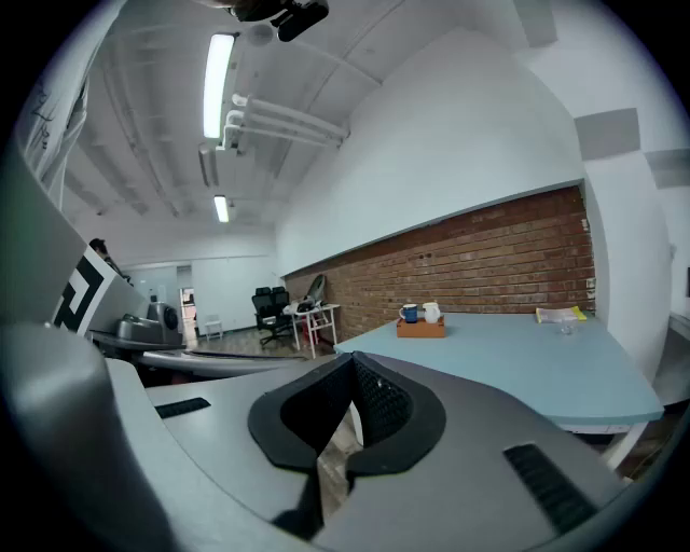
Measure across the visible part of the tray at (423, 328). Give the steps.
Real size ≈ 23.2 cm
Opposite edges: (396, 330), (443, 327)
Size in pixels = √((443 − 396)² + (330 − 327)²) = 47 px
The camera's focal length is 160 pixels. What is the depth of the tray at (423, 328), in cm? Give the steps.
Distance from the camera = focal length × real size / size in pixels = 160 × 23.2 / 47 = 79.0 cm
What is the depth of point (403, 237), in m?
1.341
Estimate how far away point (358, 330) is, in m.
1.962
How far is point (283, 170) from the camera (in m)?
2.481
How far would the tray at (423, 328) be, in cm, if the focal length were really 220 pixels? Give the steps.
Distance from the camera = focal length × real size / size in pixels = 220 × 23.2 / 47 = 108.6 cm
